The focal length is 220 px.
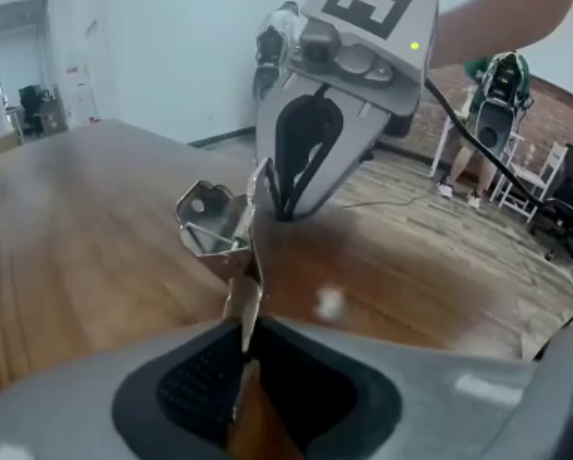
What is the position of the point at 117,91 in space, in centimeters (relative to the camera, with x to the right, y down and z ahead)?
(-141.3, -117.7, 135.8)

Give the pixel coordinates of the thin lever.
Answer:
(243, 309)

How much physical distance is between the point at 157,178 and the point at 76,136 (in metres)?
0.44

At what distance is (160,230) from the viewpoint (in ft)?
0.61

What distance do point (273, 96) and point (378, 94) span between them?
0.253 ft

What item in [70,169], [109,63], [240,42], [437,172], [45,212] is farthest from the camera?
[437,172]

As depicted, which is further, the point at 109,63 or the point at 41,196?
the point at 109,63

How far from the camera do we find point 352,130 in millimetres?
147

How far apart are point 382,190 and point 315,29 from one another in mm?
2012

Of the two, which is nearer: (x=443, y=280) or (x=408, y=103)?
(x=408, y=103)

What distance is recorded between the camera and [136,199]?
0.22 meters

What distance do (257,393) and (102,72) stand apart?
2575mm

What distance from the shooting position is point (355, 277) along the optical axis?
0.565 ft

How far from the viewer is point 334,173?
15.4cm

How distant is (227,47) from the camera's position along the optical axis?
196.9cm

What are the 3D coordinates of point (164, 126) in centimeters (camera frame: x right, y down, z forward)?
(-120.3, -104.5, 189.3)

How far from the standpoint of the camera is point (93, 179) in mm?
241

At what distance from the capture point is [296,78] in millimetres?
151
